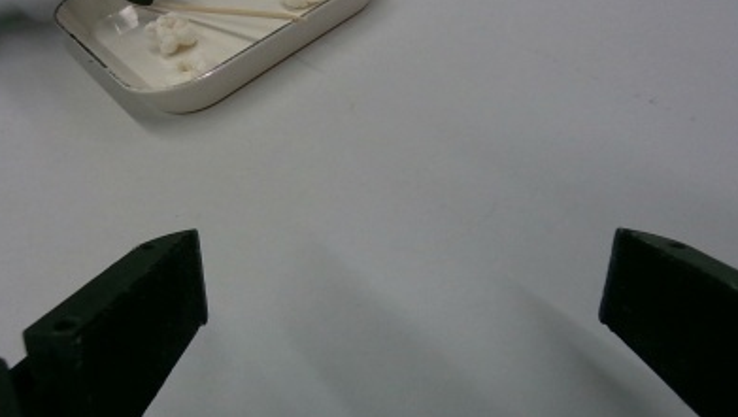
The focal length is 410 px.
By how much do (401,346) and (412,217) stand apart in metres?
0.044

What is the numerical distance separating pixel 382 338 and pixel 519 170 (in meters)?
0.076

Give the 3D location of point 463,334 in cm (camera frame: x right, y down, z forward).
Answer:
(2.6, 3.5, 11.3)

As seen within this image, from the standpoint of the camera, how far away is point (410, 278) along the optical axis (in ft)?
0.411

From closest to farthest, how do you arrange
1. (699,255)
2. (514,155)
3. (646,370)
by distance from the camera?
1. (699,255)
2. (646,370)
3. (514,155)

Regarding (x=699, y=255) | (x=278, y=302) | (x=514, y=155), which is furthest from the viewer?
(x=514, y=155)

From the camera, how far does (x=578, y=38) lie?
18.7 cm

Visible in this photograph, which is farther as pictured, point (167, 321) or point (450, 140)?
point (450, 140)

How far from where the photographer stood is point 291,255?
5.33 inches

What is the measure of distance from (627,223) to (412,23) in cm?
14.2

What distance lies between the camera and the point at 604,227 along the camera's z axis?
12.8 cm

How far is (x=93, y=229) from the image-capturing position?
0.503ft

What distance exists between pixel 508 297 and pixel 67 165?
189 mm

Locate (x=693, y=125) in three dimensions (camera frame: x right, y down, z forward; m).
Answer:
(0.117, -0.030, 0.148)

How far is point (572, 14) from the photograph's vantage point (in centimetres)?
19.9

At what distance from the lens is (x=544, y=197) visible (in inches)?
5.39

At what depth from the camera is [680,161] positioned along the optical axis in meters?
0.139

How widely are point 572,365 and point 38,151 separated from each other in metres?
0.230

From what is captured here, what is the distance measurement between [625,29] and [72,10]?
298 millimetres

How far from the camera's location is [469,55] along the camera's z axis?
18.9 cm

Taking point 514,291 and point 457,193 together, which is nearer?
point 514,291

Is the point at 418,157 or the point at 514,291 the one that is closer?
the point at 514,291

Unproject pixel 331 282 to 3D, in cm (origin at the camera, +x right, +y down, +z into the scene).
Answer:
(-1.2, 2.3, 12.8)
